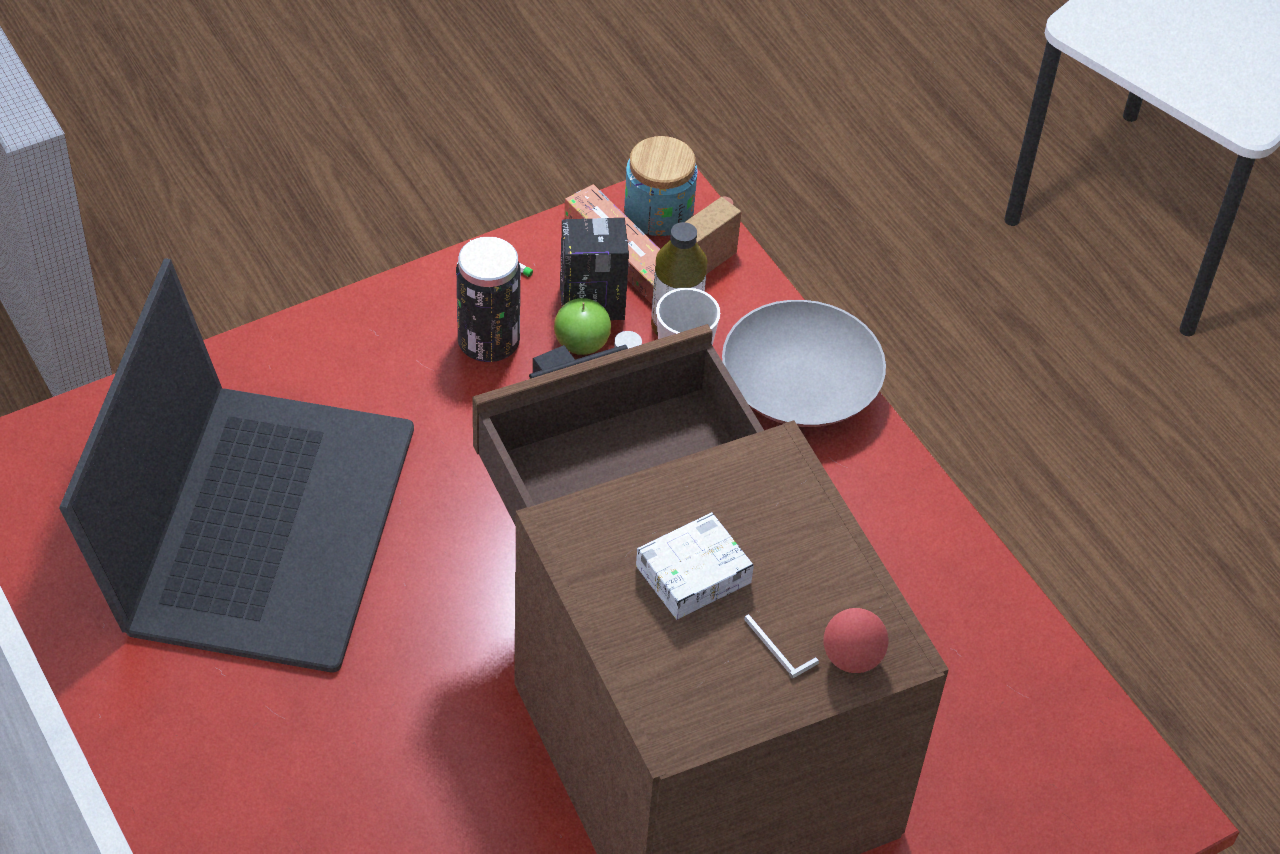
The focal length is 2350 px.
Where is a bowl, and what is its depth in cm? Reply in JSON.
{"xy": [804, 362], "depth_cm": 277.3}
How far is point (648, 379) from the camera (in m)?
2.419
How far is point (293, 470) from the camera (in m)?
2.627
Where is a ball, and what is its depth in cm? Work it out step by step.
Position in the image: (855, 640)
Opposite edges: (833, 617), (878, 663)
Size in the image = sqrt((878 - 833)^2 + (663 - 617)^2) = 64 px
Actual size: about 5.7 cm
Distance = focal length * actual size / size in the image = 2350 * 5.7 / 64 = 209.3 cm
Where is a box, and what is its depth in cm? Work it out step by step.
Position in the image: (694, 565)
Opposite edges: (652, 586), (736, 544)
Size in the image = sqrt((736 - 652)^2 + (586 - 544)^2) = 94 px
Actual size: about 8.9 cm
Distance = focal length * actual size / size in the image = 2350 * 8.9 / 94 = 222.5 cm
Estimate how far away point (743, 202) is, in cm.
425.3
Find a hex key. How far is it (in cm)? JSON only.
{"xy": [778, 653], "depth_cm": 214.7}
